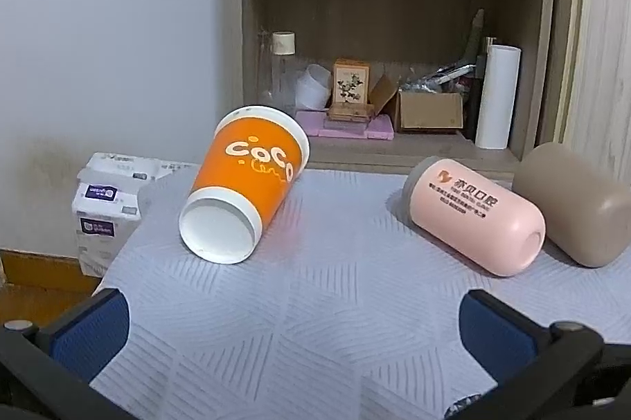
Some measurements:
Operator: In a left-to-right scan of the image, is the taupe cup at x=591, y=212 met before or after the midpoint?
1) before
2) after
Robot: 2
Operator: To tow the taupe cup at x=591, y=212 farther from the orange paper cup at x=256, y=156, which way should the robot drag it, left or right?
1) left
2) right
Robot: 2
